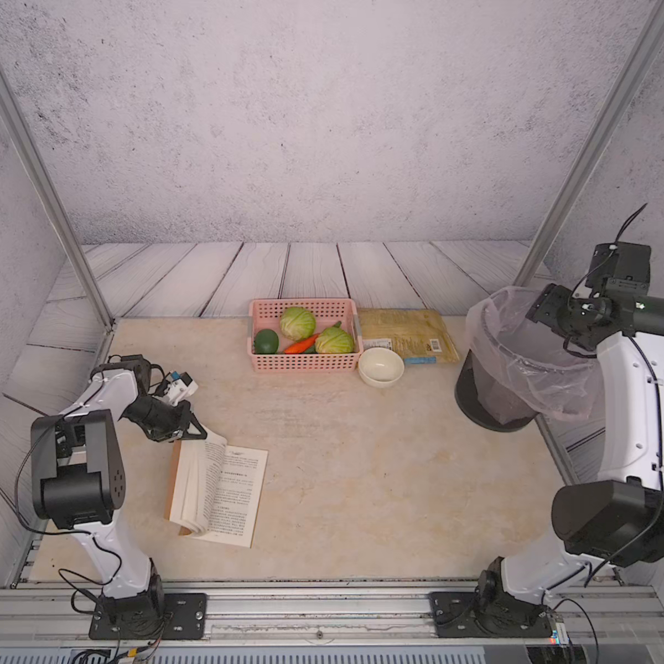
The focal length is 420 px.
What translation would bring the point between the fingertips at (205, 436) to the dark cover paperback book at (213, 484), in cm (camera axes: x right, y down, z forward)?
2.9, 8.2, -6.7
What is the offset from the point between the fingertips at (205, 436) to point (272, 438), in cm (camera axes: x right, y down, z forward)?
14.2, 2.2, 8.5
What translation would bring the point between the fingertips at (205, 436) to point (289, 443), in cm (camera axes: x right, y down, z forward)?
18.2, 3.1, 7.5
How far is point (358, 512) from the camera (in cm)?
86.8
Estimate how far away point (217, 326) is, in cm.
122.9
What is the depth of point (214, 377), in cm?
110.0
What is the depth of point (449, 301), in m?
1.235
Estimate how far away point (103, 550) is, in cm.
54.7
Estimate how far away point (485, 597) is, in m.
0.675
